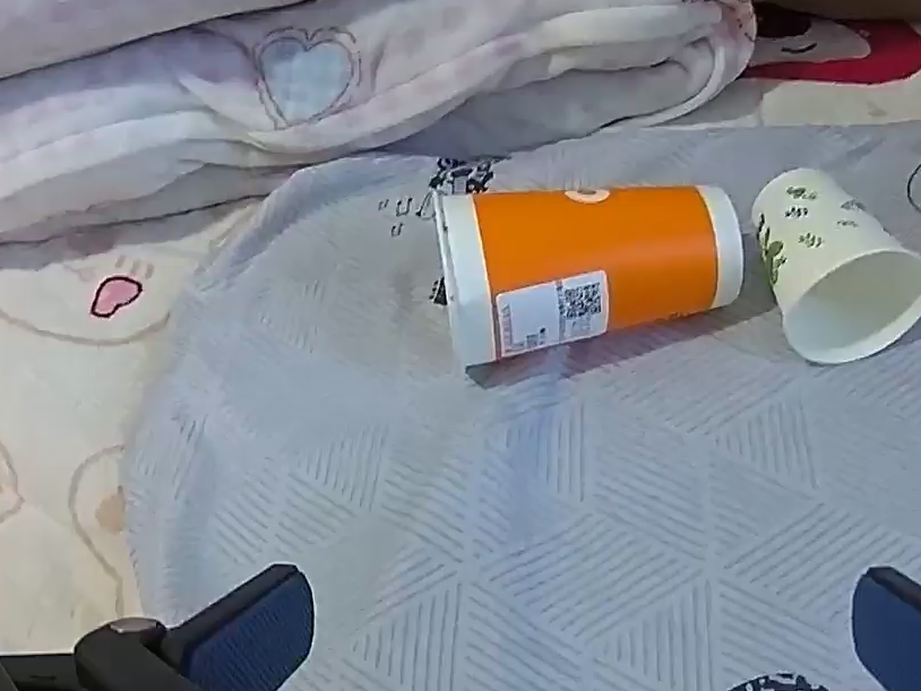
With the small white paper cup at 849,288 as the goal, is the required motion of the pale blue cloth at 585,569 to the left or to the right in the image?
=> Right.
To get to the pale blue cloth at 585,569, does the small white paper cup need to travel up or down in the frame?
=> Down.
